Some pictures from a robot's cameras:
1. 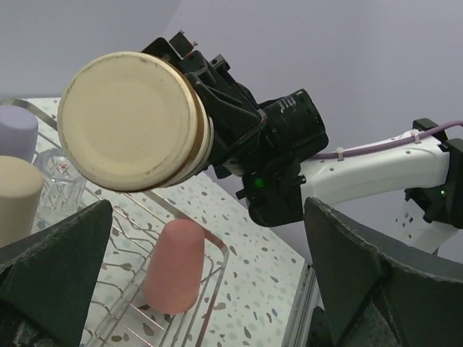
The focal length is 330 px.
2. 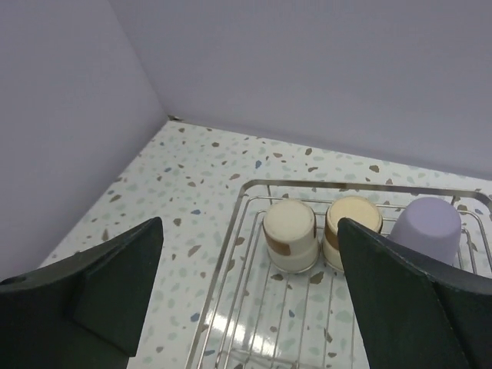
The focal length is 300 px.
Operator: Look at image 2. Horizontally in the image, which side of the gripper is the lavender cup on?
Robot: right
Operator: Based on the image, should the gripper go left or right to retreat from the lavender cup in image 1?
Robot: right
